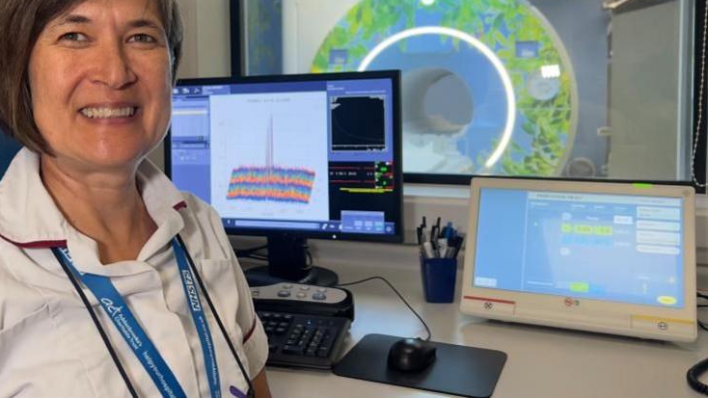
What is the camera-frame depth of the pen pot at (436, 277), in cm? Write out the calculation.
Opposite edges: (438, 257), (438, 304)
True size across the view ~ 10.2 cm
Size in the image = 304 - 257 = 47 px
Focal length ~ 670 px
Depth = focal length * true size / size in the image = 670 * 10.2 / 47 = 145.4 cm
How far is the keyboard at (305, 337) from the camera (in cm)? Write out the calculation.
Opposite edges: (260, 319), (351, 326)
True size across the view ~ 15.9 cm
Size in the image = sqrt((351 - 260)**2 + (326 - 319)**2) = 91 px
Depth = focal length * true size / size in the image = 670 * 15.9 / 91 = 117.1 cm
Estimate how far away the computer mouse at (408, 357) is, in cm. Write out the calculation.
Opposite edges: (387, 356), (436, 356)
True size across the view ~ 8.0 cm
Size in the image = 436 - 387 = 49 px
Depth = focal length * true size / size in the image = 670 * 8.0 / 49 = 109.4 cm
